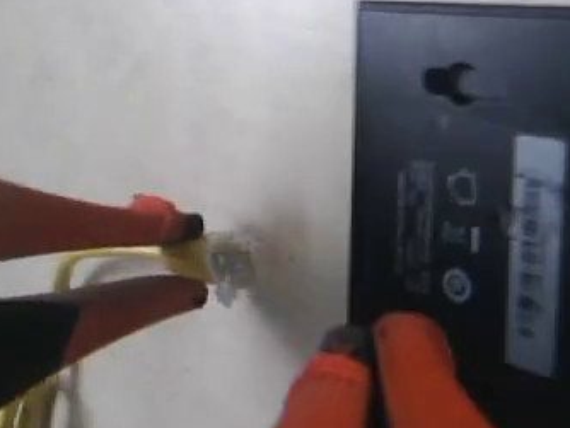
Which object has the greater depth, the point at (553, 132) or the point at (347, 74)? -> the point at (347, 74)
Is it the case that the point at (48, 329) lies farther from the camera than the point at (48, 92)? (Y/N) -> N
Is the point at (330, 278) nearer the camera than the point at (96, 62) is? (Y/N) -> Y
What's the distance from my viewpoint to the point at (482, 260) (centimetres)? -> 12.9 cm
